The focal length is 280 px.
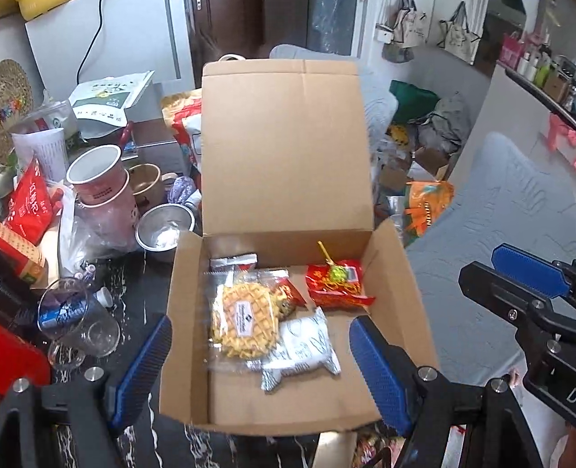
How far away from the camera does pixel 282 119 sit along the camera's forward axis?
35.0 centimetres

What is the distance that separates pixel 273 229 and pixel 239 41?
3669 millimetres

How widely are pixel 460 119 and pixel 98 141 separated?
1.937 m

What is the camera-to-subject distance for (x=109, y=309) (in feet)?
1.173

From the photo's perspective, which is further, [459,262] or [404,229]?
[404,229]

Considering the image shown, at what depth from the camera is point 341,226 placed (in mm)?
369

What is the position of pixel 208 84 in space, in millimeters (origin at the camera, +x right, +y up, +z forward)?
(-106, 211, 338)

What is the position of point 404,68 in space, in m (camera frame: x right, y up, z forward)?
(0.894, 1.213, 1.661)

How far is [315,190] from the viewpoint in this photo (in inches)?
14.21

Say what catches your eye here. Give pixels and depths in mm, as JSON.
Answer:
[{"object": "open cardboard box", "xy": [186, 343], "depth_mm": 253}]

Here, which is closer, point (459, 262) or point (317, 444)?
point (317, 444)

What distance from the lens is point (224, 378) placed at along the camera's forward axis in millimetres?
316

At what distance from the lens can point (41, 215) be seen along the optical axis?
320mm

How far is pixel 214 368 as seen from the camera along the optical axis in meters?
0.322

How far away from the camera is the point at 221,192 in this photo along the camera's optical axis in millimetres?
347

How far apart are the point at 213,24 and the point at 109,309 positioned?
3638 millimetres

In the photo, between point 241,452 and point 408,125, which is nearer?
point 241,452

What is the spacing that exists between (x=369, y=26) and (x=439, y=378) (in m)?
1.917
